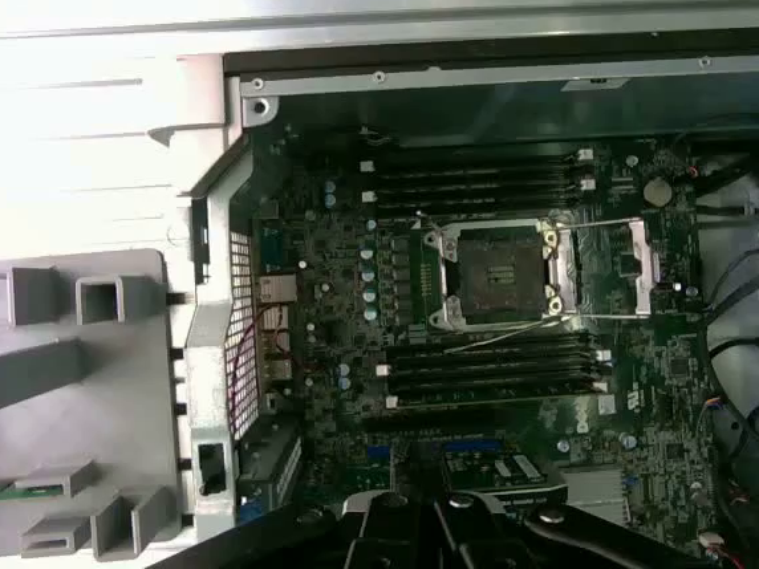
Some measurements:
If every pixel's y were replaced by height minus y, which side would the socket land on, left or right?
=> Right
Want the socket farther from the image centre? Push it from which side, right or left?
=> Left
